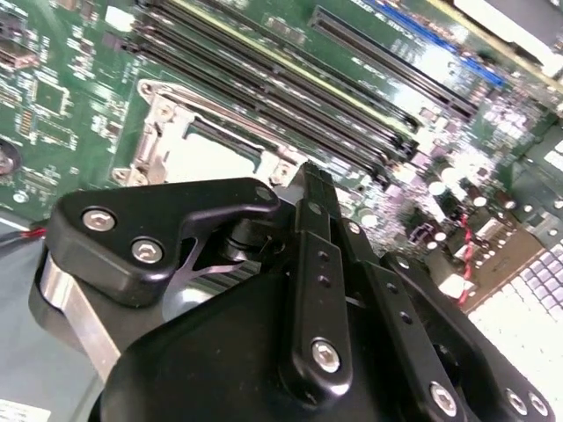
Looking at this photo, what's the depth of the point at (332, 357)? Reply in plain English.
Looking through the camera, the point at (332, 357) is about 6.5 cm away.
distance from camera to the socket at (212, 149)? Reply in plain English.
The depth of the socket at (212, 149) is 18.2 cm.
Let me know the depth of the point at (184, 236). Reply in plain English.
The range from the camera to the point at (184, 236) is 9.1 cm.
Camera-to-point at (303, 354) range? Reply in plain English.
The distance from the camera to the point at (303, 354) is 6.2 cm.
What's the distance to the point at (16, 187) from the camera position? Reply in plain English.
The range from the camera to the point at (16, 187) is 21.1 cm.
